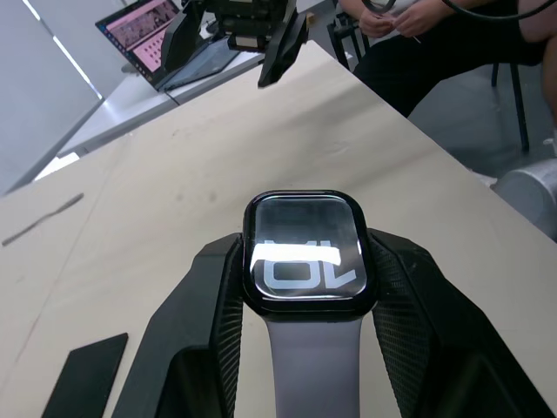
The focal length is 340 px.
If I'm looking through this camera, how far away is the point at (299,347) (m)? Reply in plain English.
Answer: Its depth is about 0.082 m.
Compute the depth of the point at (482,184) in camera coordinates. Give it in m. Reply in plain English.
Answer: Estimated at 0.281 m.
I'd like the distance from the camera to the point at (94,228). Give it in m. Reply in plain English.
Answer: About 0.514 m from the camera.
I want the depth gap: how far behind the point at (193,306) is the point at (190,93) (m)? Reply in plain English.
Answer: 0.972 m more distance.
From this vantage point, how far off is the point at (369,144) (m)? Reply in plain English.
Answer: 0.387 m, roughly.
Distance of the point at (318,269) from the lens (m)? Reply in plain English.
Answer: It's roughly 0.085 m from the lens.
how far is the point at (94,228) from the point at (193,306) in real life
Give it in m. Reply in plain English.
Answer: approx 0.517 m
Distance, the point at (190,93) to the point at (369,144) (m)? Reply in plain English.
Answer: Straight line: 0.796 m.
